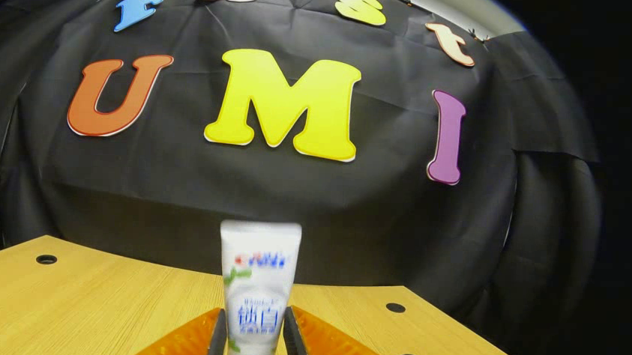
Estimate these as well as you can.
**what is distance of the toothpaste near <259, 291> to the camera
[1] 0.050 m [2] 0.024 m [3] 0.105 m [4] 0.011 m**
[3] 0.105 m

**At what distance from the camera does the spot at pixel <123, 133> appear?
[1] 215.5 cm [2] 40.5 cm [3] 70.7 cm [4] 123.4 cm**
[2] 40.5 cm

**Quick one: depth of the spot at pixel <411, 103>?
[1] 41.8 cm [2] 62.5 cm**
[2] 62.5 cm

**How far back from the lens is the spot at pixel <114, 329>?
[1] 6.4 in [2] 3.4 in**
[1] 6.4 in

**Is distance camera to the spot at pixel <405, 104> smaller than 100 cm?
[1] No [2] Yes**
[2] Yes

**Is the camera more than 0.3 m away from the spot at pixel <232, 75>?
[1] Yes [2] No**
[1] Yes

